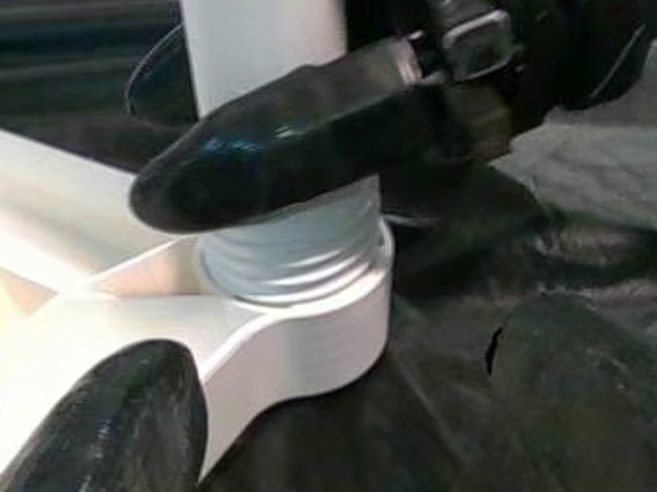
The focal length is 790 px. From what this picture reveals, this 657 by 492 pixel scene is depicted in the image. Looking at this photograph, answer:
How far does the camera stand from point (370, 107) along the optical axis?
0.165m

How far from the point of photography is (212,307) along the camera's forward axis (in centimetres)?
20.6

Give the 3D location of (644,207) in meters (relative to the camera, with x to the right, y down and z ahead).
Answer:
(0.103, -0.012, 0.263)

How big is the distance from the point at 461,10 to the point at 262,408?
0.112m

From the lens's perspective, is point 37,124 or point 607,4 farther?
point 37,124

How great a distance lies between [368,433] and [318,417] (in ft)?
0.047

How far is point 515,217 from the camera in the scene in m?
0.264

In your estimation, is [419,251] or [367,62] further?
[419,251]

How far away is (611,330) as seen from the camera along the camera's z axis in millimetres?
85

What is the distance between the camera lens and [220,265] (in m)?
0.205

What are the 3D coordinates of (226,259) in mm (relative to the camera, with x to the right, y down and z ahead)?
(-26, 4, 202)

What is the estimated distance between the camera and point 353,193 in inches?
7.61

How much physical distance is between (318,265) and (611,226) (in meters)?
0.108

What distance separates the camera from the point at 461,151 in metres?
0.173

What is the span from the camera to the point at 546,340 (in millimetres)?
94

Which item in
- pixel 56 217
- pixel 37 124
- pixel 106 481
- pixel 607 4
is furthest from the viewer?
pixel 37 124

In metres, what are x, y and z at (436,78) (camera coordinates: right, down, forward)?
(0.023, -0.035, 0.168)

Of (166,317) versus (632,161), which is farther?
(632,161)

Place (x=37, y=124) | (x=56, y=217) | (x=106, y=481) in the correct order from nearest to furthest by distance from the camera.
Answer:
(x=106, y=481)
(x=56, y=217)
(x=37, y=124)

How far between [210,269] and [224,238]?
1.4 centimetres

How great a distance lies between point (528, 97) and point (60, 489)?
0.139m

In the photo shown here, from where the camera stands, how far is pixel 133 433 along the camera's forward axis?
0.073 metres
